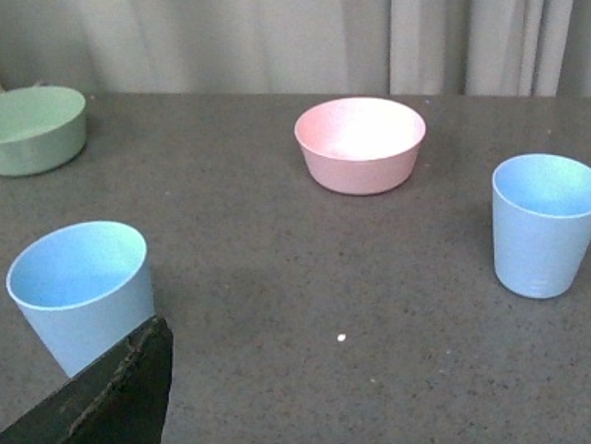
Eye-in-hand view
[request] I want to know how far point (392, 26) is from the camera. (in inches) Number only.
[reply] 26.1
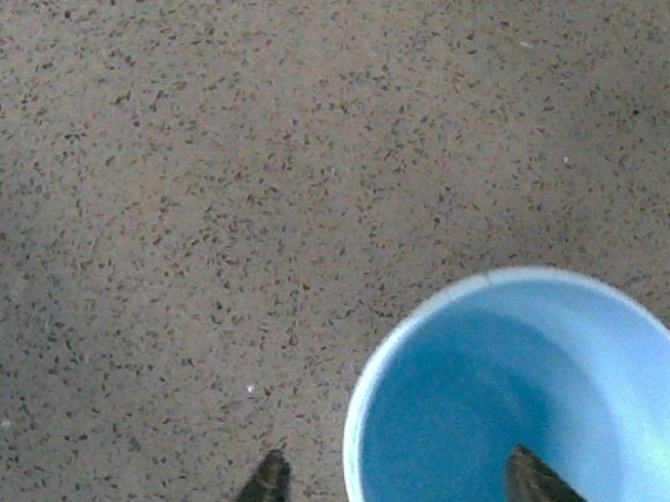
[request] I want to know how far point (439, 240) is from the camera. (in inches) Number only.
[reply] 9.4
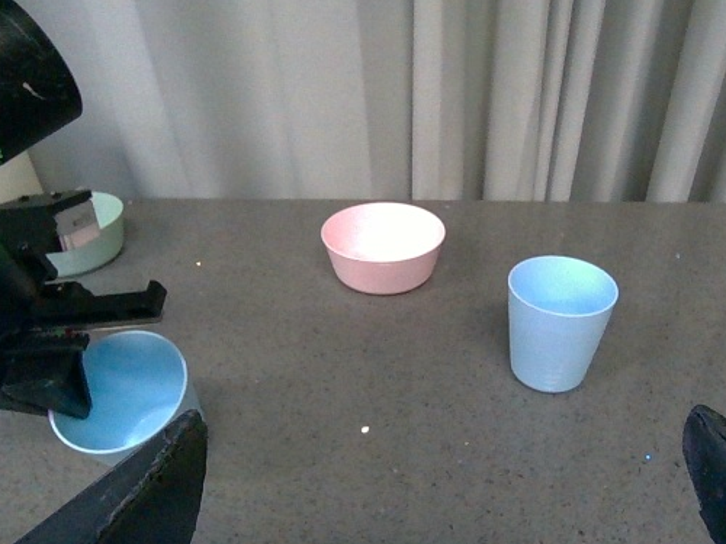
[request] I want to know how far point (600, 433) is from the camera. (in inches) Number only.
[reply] 15.5
